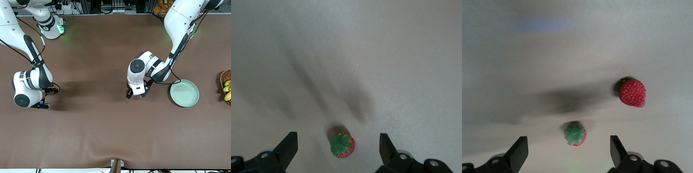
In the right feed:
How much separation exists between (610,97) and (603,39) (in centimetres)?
7.9

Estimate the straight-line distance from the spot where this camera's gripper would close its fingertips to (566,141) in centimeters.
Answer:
7.2

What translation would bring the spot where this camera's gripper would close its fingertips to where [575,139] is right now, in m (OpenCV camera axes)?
(0.007, 0.010, 0.021)

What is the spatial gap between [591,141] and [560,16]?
19.5 cm

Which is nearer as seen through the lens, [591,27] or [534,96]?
[591,27]

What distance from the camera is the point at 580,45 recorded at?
0.137 m

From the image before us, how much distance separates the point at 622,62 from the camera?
15.5 centimetres

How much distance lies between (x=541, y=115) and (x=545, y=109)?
0.040 ft

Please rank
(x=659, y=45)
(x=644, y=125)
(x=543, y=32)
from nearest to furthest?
(x=543, y=32) < (x=659, y=45) < (x=644, y=125)

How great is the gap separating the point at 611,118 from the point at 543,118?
9.8 centimetres

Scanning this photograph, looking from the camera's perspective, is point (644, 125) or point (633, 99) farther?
point (644, 125)

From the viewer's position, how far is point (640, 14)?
12.7cm

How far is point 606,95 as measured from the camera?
7.08 inches

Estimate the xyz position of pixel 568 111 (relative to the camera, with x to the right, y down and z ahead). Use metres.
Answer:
(-0.013, 0.032, 0.188)

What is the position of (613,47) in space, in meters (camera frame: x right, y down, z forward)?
(0.036, -0.041, 0.143)

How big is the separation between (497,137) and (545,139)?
7.0cm

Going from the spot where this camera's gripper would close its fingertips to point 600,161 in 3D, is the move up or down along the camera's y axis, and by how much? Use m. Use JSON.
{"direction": "down", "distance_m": 0.092}

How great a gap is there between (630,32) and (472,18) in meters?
0.138

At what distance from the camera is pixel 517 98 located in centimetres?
16.5

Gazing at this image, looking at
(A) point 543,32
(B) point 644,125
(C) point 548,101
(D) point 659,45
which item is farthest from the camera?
(B) point 644,125

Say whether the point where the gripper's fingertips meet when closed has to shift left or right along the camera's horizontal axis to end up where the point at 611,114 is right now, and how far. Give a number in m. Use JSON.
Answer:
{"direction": "right", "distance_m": 0.060}

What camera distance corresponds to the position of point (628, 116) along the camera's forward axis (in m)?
0.211

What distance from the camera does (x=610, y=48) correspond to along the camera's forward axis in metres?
0.143

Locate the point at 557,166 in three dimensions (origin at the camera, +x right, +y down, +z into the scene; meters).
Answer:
(-0.040, 0.155, 0.271)

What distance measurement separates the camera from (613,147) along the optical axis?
0.432 feet

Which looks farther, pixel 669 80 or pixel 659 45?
pixel 669 80

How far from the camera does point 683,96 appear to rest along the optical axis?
200 mm
